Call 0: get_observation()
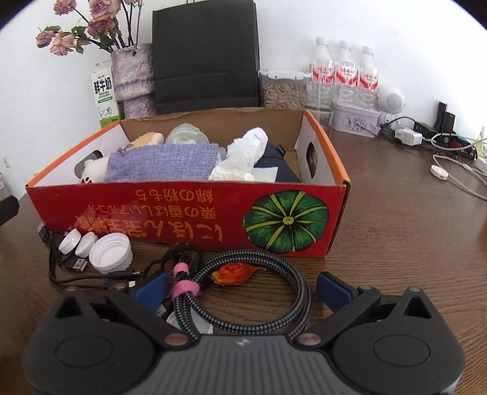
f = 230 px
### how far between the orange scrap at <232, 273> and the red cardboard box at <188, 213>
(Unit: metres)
0.054 meters

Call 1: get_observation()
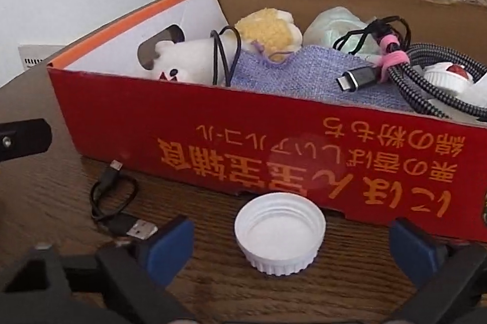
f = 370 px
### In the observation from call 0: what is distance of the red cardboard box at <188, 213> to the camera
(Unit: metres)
0.161 meters

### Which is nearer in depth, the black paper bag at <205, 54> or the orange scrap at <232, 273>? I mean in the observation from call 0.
The orange scrap

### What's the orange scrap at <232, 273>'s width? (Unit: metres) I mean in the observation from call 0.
0.016 meters

